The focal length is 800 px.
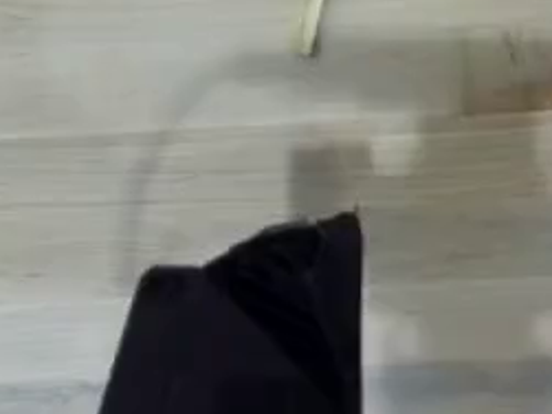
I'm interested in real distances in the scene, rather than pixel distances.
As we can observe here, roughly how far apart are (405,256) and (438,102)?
0.286 feet

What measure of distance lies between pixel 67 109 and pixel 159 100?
0.052 metres

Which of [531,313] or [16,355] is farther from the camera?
[16,355]

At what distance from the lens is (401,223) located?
1.444 feet

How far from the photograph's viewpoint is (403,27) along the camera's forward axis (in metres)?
0.429

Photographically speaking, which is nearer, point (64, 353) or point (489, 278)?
point (489, 278)

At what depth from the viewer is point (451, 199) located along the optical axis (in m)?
0.435

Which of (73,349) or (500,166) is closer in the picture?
(500,166)

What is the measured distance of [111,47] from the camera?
0.451 meters

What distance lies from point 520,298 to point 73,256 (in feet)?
0.823

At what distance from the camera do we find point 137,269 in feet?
1.517

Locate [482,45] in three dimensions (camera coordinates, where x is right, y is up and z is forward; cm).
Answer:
(11.3, 8.8, 42.5)

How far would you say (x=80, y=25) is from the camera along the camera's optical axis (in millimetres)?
452

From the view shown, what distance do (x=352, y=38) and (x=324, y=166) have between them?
7.2 cm

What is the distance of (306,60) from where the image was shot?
0.438 m

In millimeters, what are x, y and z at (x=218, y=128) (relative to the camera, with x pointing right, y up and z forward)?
(-31, 43, 448)

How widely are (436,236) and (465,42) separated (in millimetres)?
108

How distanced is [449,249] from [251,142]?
12.5 cm

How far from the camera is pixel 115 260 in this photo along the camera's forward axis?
463mm

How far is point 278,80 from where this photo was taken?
1.448ft

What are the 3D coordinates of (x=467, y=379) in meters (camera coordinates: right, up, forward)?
(0.108, -0.097, 0.444)
